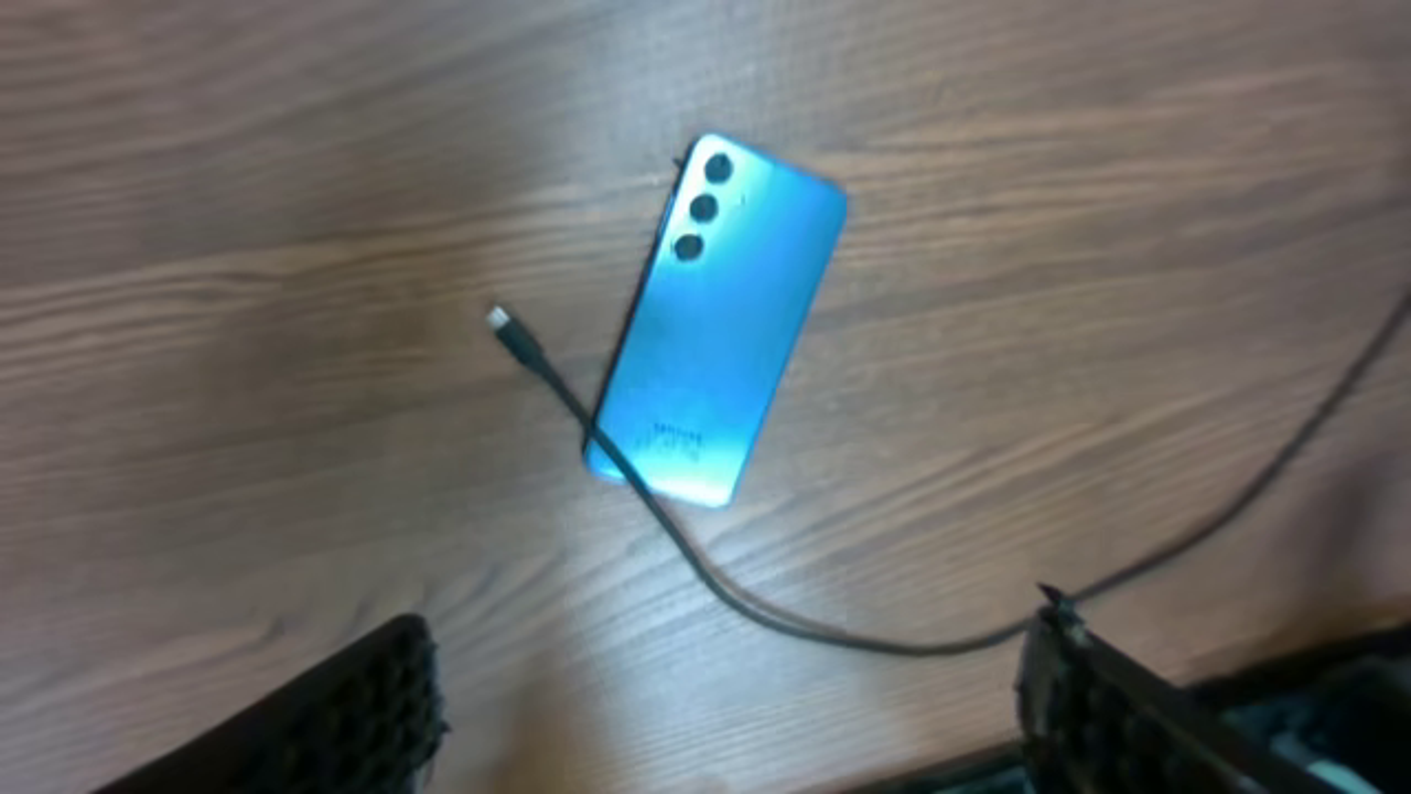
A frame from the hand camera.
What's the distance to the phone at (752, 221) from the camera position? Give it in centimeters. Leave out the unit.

31

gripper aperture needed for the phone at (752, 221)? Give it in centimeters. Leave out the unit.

7

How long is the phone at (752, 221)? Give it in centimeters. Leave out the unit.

15

